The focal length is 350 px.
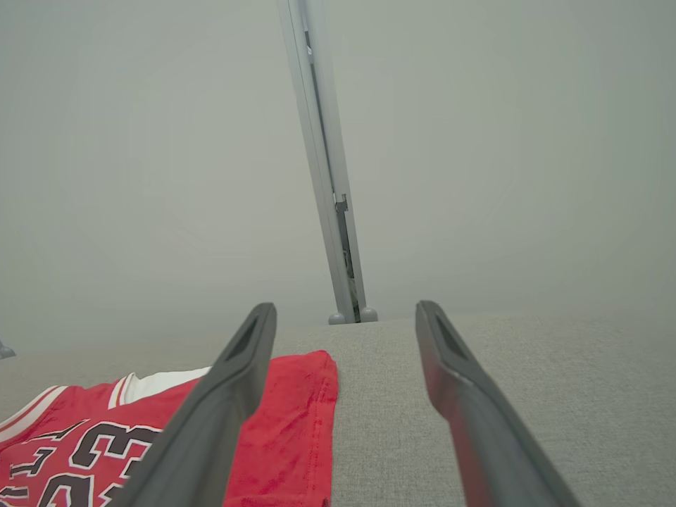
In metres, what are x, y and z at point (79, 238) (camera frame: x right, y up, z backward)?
(-0.594, 0.035, -0.798)

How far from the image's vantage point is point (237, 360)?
0.278ft

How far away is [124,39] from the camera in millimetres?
679

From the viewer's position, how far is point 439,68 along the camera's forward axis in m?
0.650

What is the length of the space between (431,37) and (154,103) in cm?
54.0

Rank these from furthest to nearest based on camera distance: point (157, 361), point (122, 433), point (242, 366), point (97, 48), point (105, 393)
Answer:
point (97, 48)
point (157, 361)
point (105, 393)
point (122, 433)
point (242, 366)

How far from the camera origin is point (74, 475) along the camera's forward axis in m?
0.241

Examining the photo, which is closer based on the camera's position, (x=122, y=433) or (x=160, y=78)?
(x=122, y=433)

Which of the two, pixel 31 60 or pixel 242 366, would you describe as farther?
pixel 31 60

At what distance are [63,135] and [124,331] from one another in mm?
459

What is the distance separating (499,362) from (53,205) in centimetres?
94.6

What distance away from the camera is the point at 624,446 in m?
0.236

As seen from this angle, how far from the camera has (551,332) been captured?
1.290 feet

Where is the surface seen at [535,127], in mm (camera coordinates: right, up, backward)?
(368, 234, -654)

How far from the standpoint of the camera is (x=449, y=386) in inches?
3.13

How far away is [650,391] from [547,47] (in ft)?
1.959

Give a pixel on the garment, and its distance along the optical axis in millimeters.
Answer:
[285,422], 272 millimeters

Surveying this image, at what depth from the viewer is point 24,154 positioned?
2.481ft
